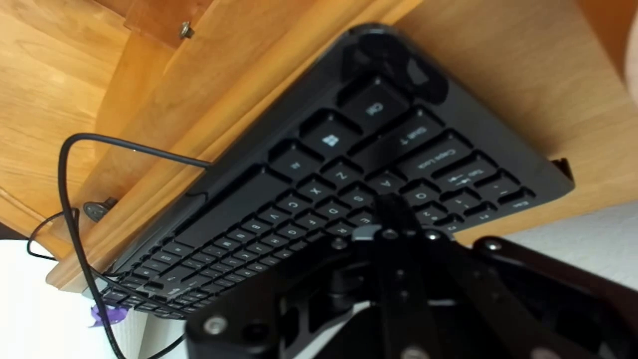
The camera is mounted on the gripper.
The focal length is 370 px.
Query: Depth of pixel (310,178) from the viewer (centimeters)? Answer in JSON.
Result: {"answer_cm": 17.3}
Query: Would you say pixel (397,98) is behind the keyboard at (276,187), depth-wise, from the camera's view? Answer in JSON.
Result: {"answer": false}
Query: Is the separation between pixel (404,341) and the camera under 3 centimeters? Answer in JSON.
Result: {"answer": false}
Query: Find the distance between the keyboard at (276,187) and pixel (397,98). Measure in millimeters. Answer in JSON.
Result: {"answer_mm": 78}
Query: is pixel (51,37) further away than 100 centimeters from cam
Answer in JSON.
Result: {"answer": false}
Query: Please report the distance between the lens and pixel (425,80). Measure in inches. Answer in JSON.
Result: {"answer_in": 4.8}
